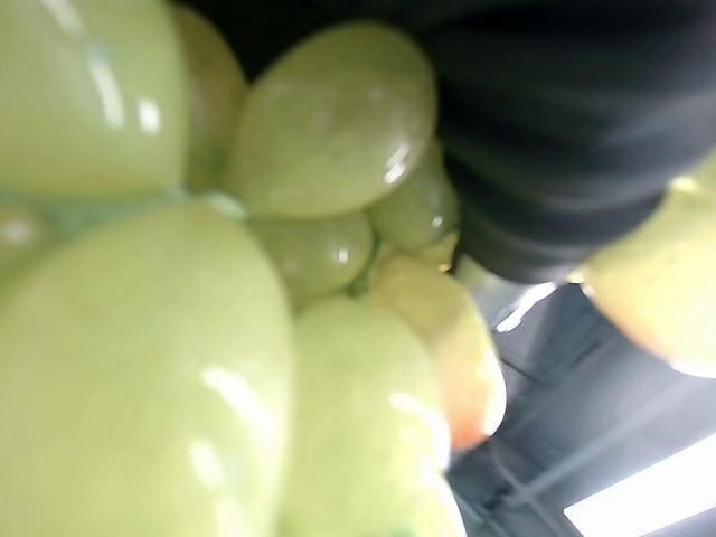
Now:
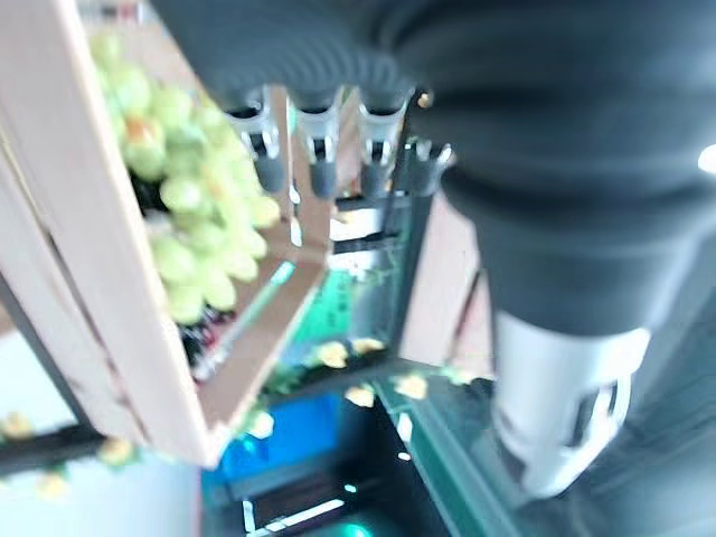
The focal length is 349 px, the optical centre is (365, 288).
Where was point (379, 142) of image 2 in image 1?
moved
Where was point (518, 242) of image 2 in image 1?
moved
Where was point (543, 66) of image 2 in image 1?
moved
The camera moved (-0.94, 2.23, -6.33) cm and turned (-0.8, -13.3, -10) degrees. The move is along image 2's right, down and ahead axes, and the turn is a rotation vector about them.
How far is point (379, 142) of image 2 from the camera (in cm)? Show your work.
Match in image 1: it moved, so can't triangulate
Depth by eye ≈ 17.0 cm
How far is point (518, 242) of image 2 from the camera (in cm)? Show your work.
Match in image 1: it moved, so can't triangulate
Depth by eye ≈ 8.4 cm
